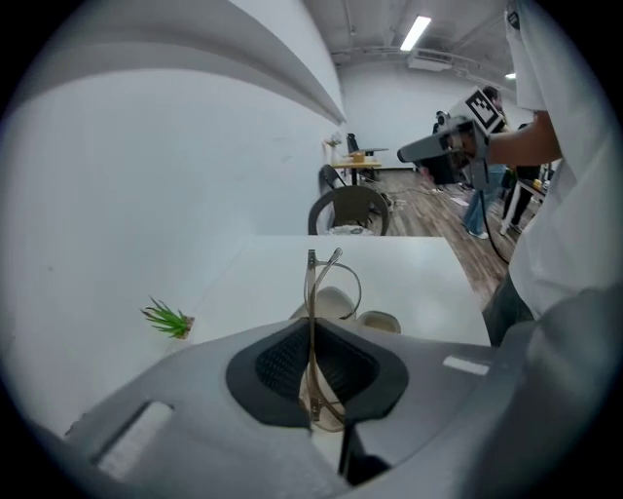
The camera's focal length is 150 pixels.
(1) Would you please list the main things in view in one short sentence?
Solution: In view are a gripper holding glasses, a white table, a green plant, chairs, a yellowish table in the background, and some people, one holding a handheld device.
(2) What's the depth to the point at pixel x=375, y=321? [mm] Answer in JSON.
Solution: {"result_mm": 193}
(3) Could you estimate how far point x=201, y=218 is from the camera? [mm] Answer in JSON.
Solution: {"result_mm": 327}
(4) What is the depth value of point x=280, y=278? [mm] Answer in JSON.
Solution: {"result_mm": 339}
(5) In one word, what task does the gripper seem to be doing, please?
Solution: Grasping
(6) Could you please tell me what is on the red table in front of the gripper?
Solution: The table in front of the gripper is white rather than red, and it has a pair of glasses held over it and some light-coloured items on it.
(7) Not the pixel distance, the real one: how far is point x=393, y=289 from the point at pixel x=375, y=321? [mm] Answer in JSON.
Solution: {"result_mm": 92}
